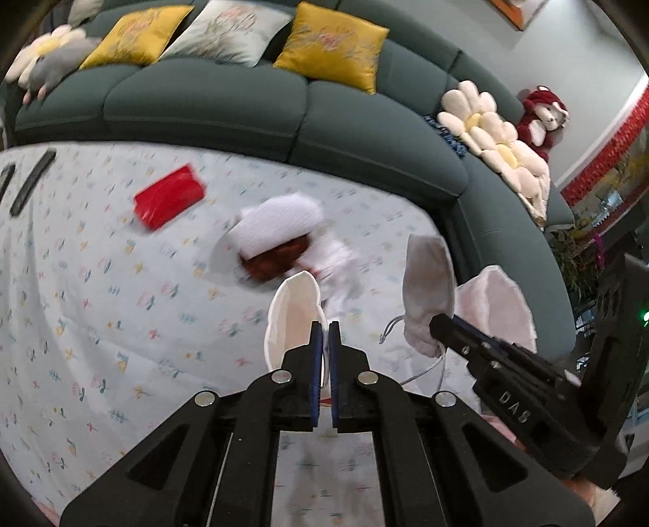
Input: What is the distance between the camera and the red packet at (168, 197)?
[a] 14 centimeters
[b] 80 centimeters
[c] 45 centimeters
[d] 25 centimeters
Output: d
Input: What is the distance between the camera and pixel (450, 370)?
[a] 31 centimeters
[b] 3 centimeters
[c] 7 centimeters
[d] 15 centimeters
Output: a
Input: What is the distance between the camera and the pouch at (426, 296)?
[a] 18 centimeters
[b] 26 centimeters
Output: a
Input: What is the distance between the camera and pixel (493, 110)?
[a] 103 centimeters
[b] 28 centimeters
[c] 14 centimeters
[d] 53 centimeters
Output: a
